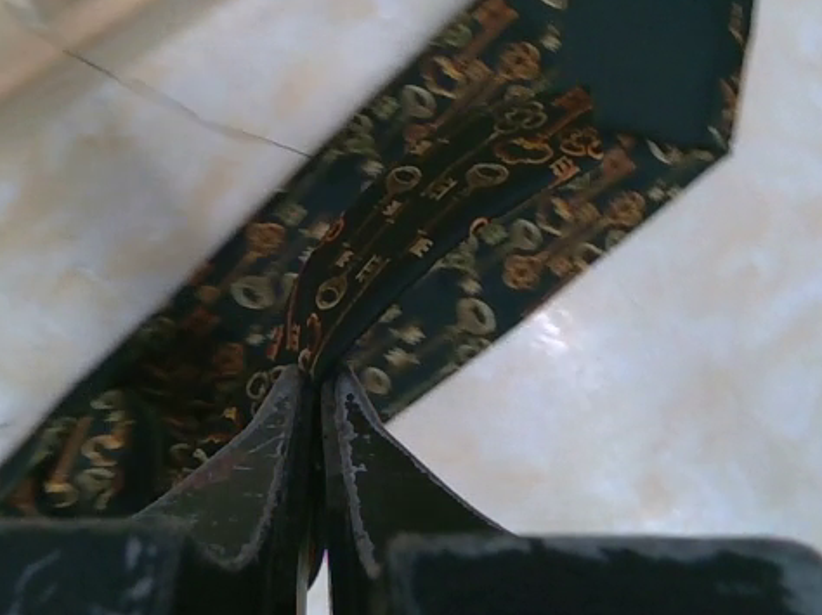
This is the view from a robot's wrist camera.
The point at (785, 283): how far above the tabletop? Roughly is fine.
~0.00 meters.
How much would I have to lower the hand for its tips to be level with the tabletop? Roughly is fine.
~0.07 meters.
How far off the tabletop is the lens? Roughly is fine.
~0.21 meters.
